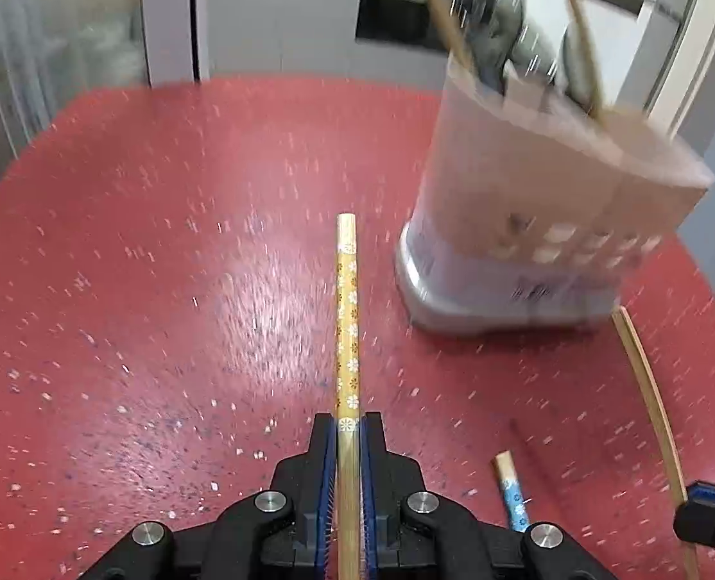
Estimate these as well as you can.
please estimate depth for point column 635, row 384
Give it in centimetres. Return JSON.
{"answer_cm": 20.6}
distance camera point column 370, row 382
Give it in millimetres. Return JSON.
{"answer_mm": 191}
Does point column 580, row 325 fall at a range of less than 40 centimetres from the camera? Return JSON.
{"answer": true}
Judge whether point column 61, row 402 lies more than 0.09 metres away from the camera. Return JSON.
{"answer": true}
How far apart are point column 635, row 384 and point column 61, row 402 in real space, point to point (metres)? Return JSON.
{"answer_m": 0.340}
